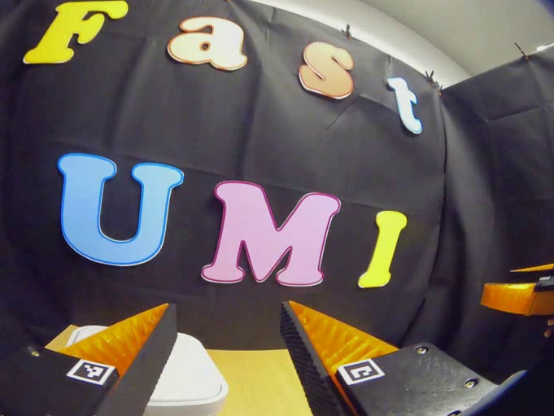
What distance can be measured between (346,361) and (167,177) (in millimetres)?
597

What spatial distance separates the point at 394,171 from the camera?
859mm

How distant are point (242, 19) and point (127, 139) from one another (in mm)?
610

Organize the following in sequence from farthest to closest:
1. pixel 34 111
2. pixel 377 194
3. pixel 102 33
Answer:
1. pixel 377 194
2. pixel 102 33
3. pixel 34 111

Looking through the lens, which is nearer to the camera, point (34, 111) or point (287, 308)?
point (287, 308)

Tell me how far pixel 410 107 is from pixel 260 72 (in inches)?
25.18

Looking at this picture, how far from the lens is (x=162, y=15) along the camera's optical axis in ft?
1.794

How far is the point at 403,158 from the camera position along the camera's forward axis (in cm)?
87.9

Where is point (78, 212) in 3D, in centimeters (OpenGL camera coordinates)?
(-47.4, -2.1, -49.7)

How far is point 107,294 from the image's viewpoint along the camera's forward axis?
55.4 cm

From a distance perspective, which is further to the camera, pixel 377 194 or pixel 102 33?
pixel 377 194

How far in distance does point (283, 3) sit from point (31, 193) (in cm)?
116.8

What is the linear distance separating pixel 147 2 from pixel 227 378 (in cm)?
136.4

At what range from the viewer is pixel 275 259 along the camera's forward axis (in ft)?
2.302

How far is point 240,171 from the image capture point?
2.154ft

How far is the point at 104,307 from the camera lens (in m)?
0.554

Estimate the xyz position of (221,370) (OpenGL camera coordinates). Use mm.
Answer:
(-131, -553, -621)

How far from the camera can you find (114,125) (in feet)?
1.701

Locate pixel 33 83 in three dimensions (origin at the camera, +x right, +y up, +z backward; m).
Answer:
(-0.650, 0.385, -0.394)

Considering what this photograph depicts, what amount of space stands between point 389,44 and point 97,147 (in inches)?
54.61

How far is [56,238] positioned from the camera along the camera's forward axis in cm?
48.4

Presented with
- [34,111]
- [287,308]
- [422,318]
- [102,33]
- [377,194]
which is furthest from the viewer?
[422,318]

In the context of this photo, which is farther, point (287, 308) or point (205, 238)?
point (205, 238)
